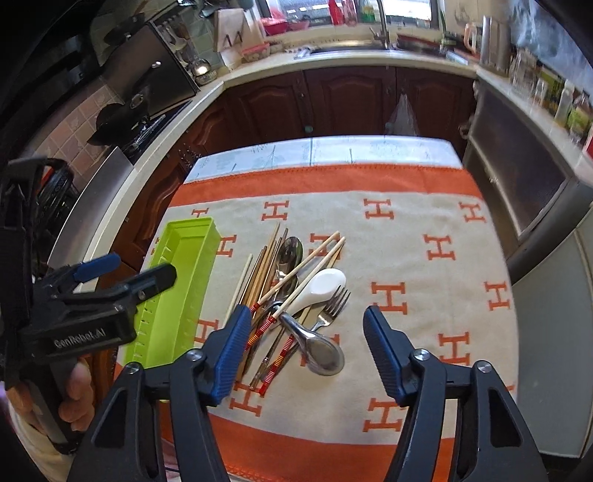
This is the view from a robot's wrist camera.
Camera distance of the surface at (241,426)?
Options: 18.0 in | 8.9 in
8.9 in

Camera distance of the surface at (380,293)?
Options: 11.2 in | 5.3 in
11.2 in

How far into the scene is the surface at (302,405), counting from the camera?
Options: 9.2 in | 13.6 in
9.2 in

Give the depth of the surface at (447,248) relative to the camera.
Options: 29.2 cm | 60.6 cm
29.2 cm

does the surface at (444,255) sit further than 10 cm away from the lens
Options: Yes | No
Yes

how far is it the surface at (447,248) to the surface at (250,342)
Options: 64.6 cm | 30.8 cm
30.8 cm

